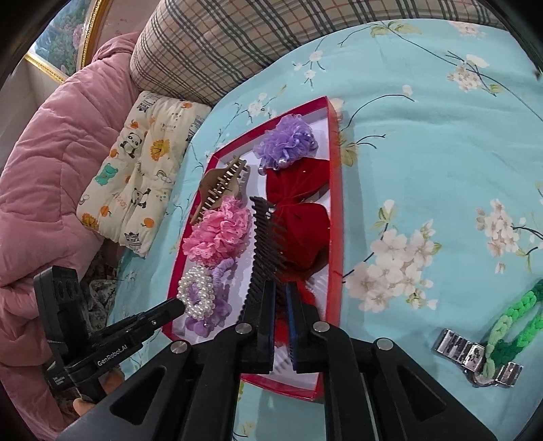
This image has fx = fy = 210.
**Which lies at a shorter distance from the camera: the spot at x=201, y=77 or the spot at x=234, y=131? Reply in plain English.**
The spot at x=234, y=131 is in front.

**Which of the spot at x=278, y=264 and the spot at x=197, y=242 is the camera farther from? Reply in plain English.**
Farther: the spot at x=197, y=242

**What's the distance to the spot at x=293, y=256 from the camera position? Measure in cm. Reply in plain English.**
15.1 cm from the camera.

